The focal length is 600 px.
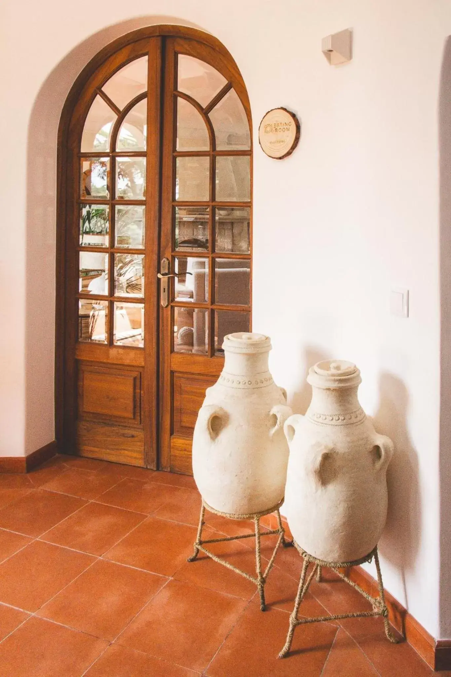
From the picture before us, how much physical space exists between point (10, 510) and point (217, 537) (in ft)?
3.58

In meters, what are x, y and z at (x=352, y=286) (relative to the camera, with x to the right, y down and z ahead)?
(0.51, -0.21, 2.39)

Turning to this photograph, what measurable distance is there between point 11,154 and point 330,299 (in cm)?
203

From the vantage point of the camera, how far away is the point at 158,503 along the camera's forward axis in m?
3.14

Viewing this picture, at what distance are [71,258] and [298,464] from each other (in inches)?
85.7

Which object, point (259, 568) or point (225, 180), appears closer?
point (259, 568)

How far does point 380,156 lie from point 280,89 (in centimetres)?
76

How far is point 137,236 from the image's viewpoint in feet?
11.4

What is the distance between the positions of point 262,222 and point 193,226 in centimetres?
62

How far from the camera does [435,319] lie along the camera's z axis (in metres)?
1.92

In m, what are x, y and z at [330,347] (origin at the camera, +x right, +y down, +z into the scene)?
(0.45, 0.04, 2.54)

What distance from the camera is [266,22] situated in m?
2.72

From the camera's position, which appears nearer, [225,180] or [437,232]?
[437,232]

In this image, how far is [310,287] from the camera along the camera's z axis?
8.60 feet

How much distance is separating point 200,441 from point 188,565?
611 mm

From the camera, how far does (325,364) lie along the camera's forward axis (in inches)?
88.6

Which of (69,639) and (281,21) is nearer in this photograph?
(69,639)

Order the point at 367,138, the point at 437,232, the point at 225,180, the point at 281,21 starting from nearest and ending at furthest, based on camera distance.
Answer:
the point at 437,232 < the point at 367,138 < the point at 281,21 < the point at 225,180

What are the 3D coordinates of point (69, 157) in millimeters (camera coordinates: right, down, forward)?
(-937, -1082, 3572)

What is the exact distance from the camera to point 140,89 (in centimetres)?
336

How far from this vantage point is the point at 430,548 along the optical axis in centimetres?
201

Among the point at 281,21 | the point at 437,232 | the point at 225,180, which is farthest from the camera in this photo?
the point at 225,180

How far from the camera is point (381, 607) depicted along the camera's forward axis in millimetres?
2123
